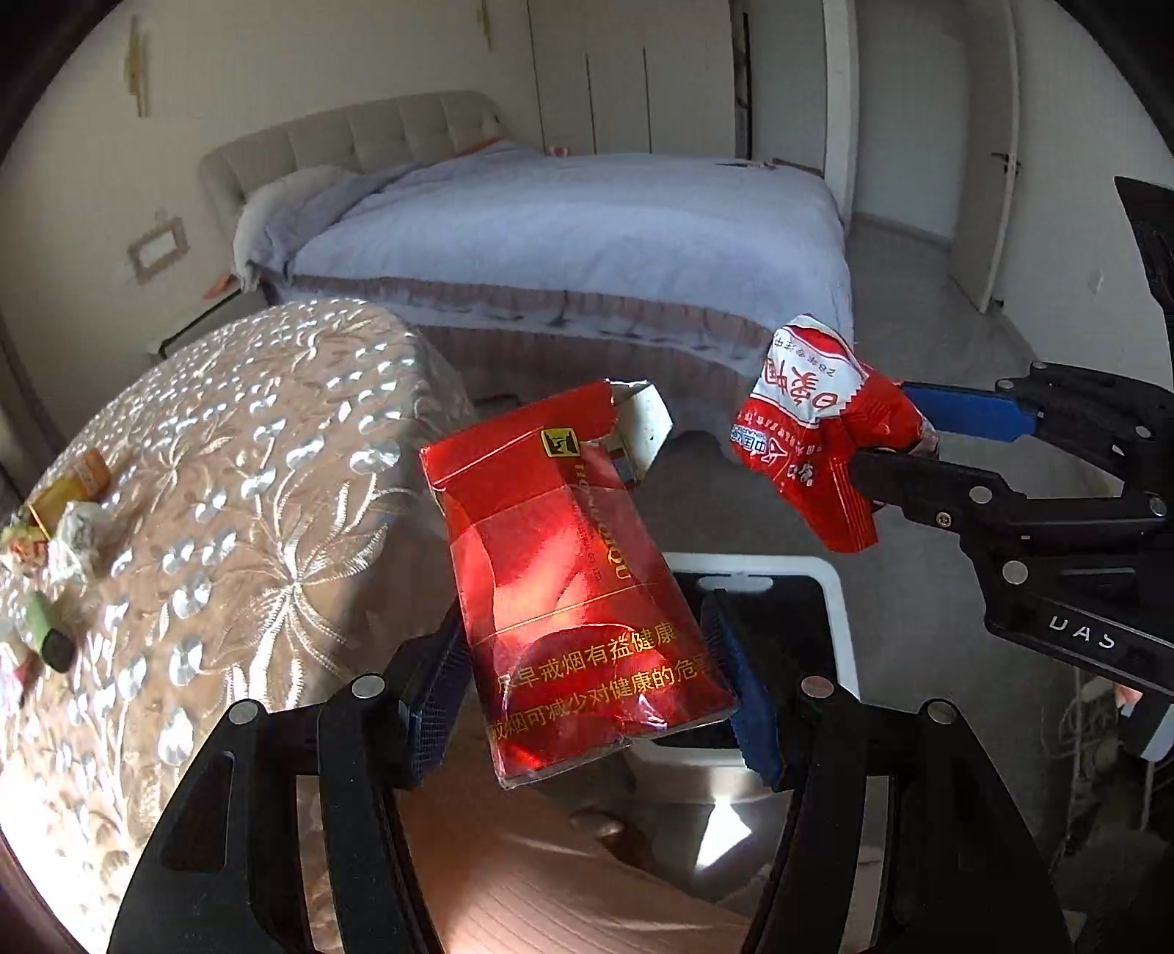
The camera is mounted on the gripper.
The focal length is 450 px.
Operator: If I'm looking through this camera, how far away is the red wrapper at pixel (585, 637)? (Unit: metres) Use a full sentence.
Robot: The camera is separated from the red wrapper at pixel (585, 637) by 0.084m.
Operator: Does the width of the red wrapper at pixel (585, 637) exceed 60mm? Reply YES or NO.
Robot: NO
